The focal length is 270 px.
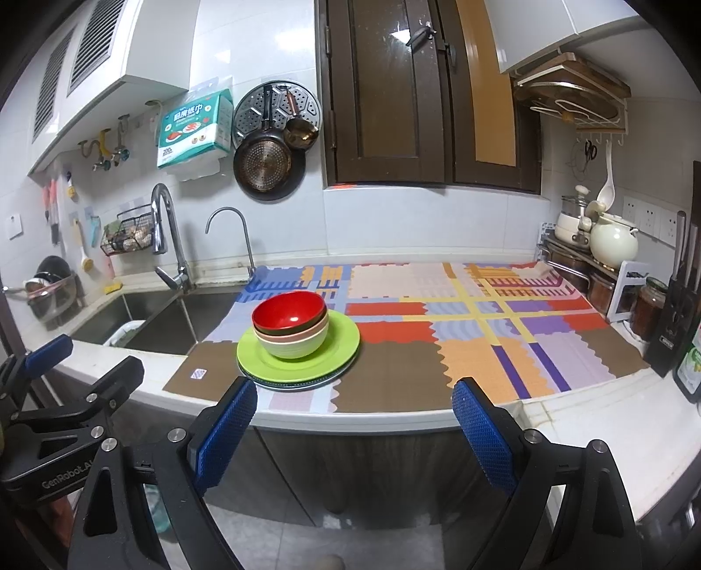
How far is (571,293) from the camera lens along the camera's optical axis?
1.918 ft

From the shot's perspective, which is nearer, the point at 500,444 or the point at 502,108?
the point at 500,444

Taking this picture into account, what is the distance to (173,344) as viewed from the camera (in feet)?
1.702

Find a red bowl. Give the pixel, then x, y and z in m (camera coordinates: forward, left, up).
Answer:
(289, 309), at (0.448, 0.110, -0.014)

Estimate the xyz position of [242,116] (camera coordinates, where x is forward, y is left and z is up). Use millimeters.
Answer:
(603, 330, 540)

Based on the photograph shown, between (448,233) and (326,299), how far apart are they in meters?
0.419

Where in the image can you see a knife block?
[677, 325]

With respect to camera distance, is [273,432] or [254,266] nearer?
[273,432]

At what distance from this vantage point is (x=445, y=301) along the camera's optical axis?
0.592 metres

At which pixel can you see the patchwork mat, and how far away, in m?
(438, 347), 0.445 m

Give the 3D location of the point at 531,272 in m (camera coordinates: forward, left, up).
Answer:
(0.725, -0.562, 0.093)

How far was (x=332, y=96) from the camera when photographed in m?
0.630

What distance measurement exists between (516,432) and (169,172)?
91.0 centimetres

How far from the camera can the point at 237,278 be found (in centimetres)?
80.7

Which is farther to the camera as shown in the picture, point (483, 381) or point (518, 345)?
point (518, 345)

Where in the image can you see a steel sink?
(145, 320)

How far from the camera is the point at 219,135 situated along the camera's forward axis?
0.553 meters

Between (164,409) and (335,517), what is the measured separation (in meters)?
0.554

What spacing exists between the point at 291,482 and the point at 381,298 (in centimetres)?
46.1

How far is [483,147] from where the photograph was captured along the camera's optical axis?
0.687 metres

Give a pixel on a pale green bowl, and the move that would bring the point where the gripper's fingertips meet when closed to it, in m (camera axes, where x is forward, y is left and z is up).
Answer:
[296, 345], offset (0.251, 0.085, -0.027)

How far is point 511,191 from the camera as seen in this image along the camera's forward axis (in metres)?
0.736

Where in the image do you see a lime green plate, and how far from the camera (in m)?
(340, 347), 0.433 m
